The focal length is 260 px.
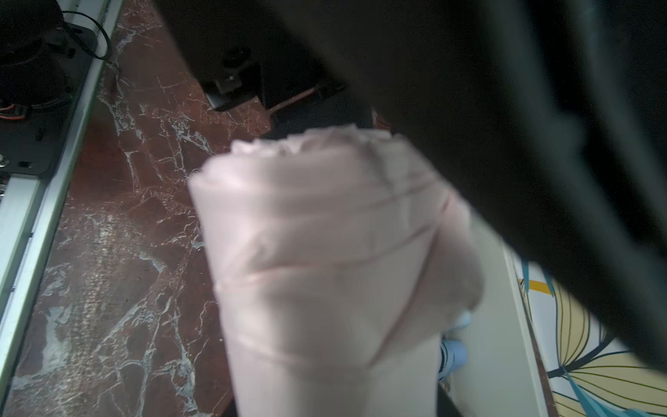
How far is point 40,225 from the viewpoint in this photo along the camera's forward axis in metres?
0.265

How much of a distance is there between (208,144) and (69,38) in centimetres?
19.8

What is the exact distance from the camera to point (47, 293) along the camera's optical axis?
9.82 inches

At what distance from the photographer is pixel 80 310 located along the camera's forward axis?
0.254 m

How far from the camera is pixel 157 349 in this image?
265mm

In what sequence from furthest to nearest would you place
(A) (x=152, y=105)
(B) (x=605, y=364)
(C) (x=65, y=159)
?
1. (B) (x=605, y=364)
2. (A) (x=152, y=105)
3. (C) (x=65, y=159)

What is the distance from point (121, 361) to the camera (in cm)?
25.2

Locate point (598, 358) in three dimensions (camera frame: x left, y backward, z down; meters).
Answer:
(-0.446, -0.418, 0.235)

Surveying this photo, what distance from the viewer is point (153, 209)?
1.008ft

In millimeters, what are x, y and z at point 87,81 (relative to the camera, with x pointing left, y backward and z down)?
(306, -327, -148)

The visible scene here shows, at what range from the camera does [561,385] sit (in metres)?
0.459

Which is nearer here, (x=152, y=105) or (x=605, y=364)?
(x=152, y=105)

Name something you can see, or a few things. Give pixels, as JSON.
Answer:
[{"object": "pink umbrella", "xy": [327, 263]}]

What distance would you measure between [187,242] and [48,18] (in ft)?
0.721

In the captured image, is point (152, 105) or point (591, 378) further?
point (591, 378)

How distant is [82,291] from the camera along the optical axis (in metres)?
0.259

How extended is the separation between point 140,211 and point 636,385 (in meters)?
0.734

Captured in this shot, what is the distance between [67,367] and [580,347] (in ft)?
2.344
